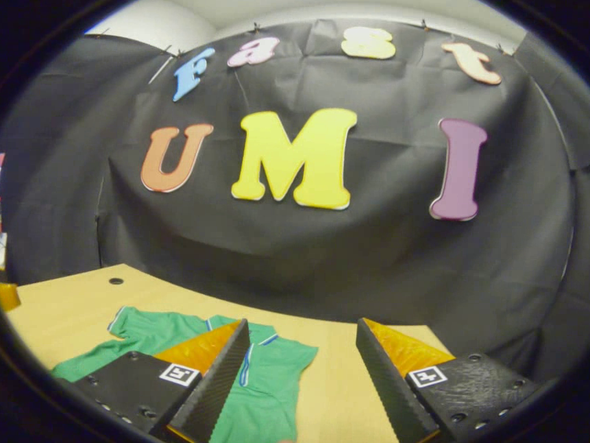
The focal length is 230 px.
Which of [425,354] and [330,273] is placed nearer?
[425,354]

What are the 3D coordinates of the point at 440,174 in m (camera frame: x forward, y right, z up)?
(0.448, 0.361, 0.136)

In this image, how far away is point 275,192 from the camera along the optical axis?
59.6 centimetres

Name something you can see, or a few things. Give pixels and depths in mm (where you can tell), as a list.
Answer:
- shirt [268,392]
- sleeve [291,357]: 378 mm

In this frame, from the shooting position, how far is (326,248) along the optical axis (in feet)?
1.855

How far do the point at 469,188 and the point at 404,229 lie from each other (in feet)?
0.733

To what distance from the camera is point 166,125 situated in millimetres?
726

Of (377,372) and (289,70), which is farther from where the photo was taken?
(289,70)

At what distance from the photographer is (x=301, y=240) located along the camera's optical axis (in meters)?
0.577

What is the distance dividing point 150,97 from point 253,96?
2.157 feet

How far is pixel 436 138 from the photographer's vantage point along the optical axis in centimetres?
44.6

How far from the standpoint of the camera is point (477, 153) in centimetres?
39.6

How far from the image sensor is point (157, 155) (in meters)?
0.705

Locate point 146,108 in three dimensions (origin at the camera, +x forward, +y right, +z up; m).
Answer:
(0.748, -0.742, 0.637)

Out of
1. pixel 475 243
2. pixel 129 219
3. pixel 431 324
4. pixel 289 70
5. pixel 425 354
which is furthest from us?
pixel 129 219

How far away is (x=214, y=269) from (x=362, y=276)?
45.9 centimetres

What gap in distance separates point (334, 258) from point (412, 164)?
0.344 m

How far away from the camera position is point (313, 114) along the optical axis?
1.858 ft
